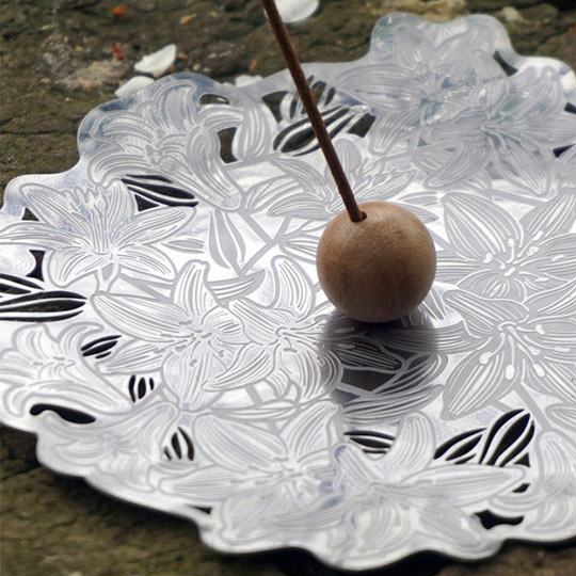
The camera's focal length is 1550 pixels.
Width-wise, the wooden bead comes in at 2.0 cm.
